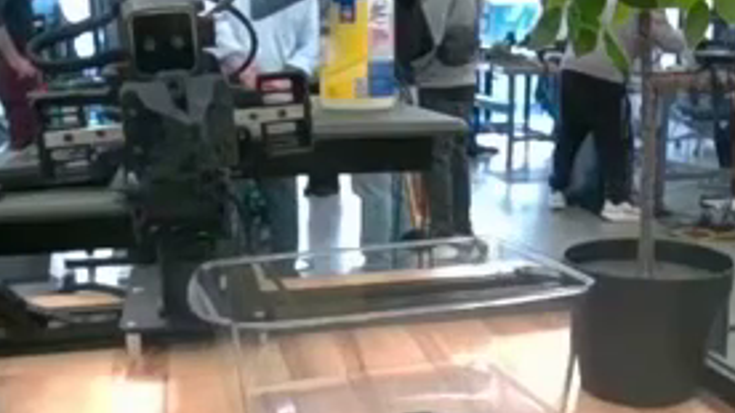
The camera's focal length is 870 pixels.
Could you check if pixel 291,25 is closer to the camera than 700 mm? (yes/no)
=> No.
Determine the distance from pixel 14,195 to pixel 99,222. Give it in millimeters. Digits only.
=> 139
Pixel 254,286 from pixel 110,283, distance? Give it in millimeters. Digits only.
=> 300
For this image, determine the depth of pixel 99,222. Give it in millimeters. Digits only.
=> 990
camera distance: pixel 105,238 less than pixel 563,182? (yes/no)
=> Yes.
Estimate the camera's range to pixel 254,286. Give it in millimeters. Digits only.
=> 624
